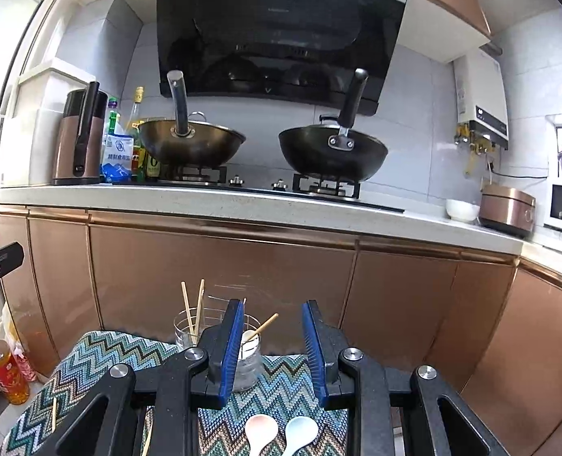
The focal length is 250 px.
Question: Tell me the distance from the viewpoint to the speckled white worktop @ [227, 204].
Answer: The depth is 424 millimetres.

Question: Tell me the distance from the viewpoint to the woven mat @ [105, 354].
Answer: The depth is 373 millimetres.

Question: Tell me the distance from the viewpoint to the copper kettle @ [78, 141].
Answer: The depth is 419 millimetres.

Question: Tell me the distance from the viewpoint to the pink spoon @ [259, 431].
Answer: The depth is 277 millimetres.

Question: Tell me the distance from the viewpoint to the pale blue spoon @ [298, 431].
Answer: The depth is 283 millimetres.

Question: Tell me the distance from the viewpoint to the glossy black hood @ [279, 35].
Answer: The depth is 589 millimetres.

